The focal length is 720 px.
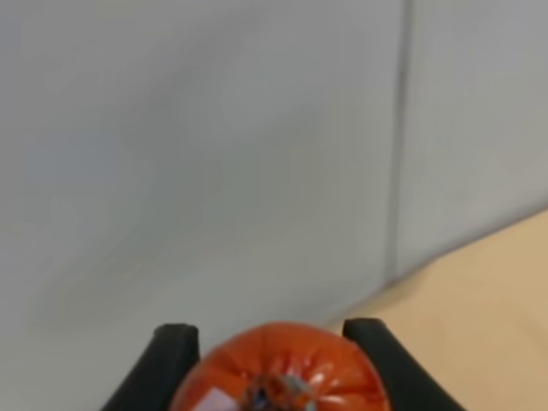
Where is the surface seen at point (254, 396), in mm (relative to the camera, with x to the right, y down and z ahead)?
(-2, 23, 86)

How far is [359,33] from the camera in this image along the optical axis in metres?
0.44

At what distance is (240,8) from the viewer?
390 mm

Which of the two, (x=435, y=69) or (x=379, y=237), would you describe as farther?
(x=379, y=237)

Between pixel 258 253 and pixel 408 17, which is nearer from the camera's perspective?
pixel 408 17

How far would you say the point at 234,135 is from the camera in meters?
0.44

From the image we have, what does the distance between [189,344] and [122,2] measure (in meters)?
0.28

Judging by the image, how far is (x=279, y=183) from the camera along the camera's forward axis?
0.48 meters

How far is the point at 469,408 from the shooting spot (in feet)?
1.68

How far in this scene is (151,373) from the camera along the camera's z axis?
0.319 ft

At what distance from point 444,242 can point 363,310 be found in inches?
3.71

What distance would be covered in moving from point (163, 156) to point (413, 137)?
0.627ft

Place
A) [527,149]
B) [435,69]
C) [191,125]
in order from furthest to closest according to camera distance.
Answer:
1. [527,149]
2. [435,69]
3. [191,125]

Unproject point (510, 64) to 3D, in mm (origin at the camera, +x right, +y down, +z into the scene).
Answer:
(168, -100, 521)

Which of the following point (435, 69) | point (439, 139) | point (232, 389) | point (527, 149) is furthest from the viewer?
point (527, 149)

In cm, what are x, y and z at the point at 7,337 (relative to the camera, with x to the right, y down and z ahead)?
(-16.7, 8.2, 44.9)

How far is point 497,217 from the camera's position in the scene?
2.087 ft

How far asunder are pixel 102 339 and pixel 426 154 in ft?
0.88

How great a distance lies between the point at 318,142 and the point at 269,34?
0.305ft

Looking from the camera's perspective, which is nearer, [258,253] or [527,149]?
[258,253]

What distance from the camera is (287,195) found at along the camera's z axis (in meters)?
0.49

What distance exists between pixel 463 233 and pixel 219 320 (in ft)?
0.76

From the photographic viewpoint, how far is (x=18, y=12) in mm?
336
